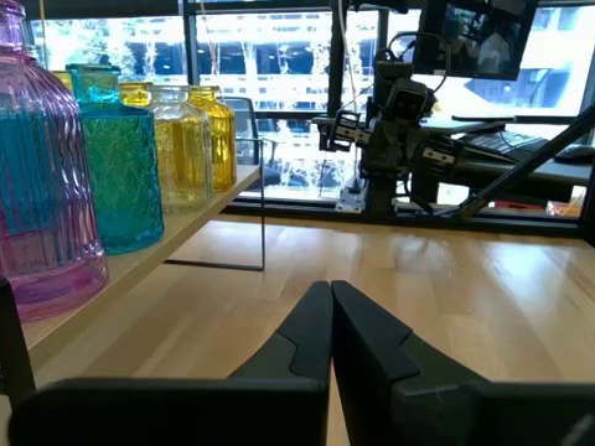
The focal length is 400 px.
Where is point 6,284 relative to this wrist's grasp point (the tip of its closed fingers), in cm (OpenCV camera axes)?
(-12.7, 0.5, 5.1)

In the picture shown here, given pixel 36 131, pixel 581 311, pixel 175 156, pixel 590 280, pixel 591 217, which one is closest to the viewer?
pixel 36 131

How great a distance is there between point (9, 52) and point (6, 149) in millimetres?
55

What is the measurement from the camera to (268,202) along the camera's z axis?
2.685 feet

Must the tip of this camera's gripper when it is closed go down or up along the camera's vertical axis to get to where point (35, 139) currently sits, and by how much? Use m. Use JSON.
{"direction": "up", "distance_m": 0.061}

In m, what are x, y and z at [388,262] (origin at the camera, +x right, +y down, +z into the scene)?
(0.134, 0.058, 0.596)

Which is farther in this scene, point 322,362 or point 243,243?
point 243,243

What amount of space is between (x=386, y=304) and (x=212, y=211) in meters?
0.243

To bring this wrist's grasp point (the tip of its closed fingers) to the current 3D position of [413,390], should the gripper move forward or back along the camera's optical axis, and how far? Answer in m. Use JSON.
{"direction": "back", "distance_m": 0.055}

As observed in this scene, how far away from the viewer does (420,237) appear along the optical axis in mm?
694

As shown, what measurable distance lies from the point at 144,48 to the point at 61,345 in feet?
6.476

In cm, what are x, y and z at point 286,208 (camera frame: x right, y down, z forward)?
(-2.1, -2.7, 78.6)

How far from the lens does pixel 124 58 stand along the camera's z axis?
1.879 m

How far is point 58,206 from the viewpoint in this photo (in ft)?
0.669

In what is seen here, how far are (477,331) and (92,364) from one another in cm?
38.9

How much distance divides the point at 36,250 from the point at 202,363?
21.5 centimetres

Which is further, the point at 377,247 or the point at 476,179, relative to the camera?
the point at 476,179

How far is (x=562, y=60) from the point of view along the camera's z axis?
5.894 ft

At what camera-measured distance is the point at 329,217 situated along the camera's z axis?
769mm

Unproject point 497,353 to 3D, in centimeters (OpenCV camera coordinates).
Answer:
(19.5, 12.8, 39.2)

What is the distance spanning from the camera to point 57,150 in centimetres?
20.2

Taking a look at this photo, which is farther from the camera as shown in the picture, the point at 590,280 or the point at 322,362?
the point at 590,280

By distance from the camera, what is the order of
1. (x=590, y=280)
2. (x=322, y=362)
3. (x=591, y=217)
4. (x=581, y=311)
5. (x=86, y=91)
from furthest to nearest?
(x=591, y=217)
(x=590, y=280)
(x=581, y=311)
(x=86, y=91)
(x=322, y=362)

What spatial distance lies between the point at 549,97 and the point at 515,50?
1.266 meters

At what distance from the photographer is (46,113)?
0.197 metres

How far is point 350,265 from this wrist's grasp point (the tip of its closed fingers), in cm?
47.7

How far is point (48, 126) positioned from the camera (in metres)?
0.197
